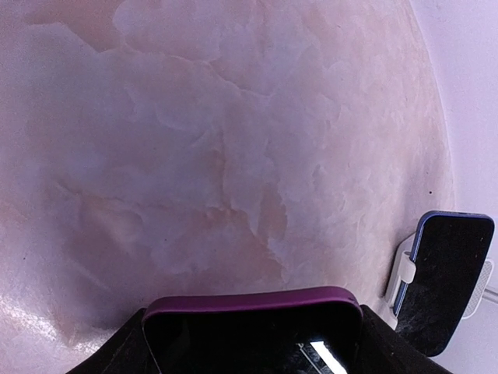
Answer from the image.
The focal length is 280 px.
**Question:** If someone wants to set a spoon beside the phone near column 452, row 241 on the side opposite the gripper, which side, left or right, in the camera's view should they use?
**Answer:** Right.

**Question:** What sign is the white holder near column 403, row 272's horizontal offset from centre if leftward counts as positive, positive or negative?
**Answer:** Negative.

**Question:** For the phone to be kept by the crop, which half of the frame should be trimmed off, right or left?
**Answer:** Left.

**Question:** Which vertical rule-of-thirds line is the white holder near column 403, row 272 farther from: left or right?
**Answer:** Left.

